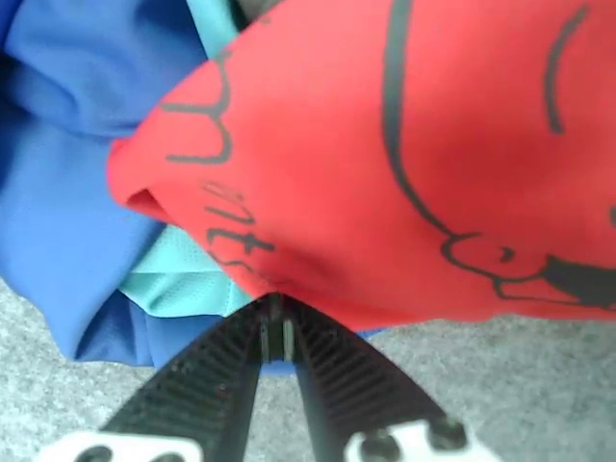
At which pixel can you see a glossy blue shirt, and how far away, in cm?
(57, 192), 12.6 cm

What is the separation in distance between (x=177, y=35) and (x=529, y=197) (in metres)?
0.087

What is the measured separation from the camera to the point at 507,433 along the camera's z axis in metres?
0.194

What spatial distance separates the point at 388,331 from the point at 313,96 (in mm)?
135

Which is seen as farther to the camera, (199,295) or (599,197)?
(199,295)

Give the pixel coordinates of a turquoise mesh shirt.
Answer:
[182, 288]

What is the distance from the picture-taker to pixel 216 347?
102 mm

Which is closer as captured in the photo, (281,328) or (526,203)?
(526,203)

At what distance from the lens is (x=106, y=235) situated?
0.411ft

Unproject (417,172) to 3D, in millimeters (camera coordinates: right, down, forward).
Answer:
(20, -11, 80)

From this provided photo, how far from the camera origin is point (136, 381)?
19.4 centimetres

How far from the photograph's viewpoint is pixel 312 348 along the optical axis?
104mm

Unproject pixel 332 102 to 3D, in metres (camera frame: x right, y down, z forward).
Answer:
(0.004, -0.020, 0.068)

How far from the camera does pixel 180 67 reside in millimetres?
110

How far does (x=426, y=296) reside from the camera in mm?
123

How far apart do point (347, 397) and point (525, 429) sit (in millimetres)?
148

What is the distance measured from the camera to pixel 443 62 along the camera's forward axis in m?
0.065

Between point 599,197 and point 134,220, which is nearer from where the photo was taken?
point 599,197

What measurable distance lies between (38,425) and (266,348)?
0.153 meters
